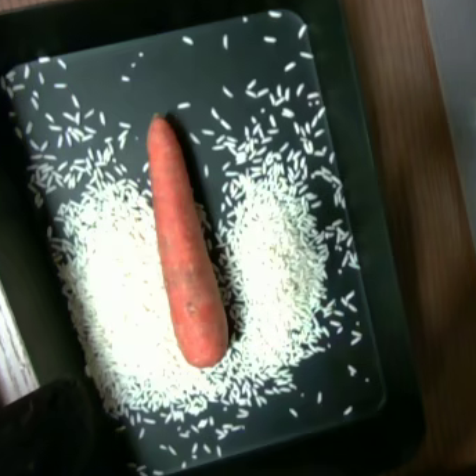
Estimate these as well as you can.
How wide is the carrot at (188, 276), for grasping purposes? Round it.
roughly 0.02 m
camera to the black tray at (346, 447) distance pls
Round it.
roughly 0.28 m
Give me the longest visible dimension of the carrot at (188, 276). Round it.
roughly 0.14 m
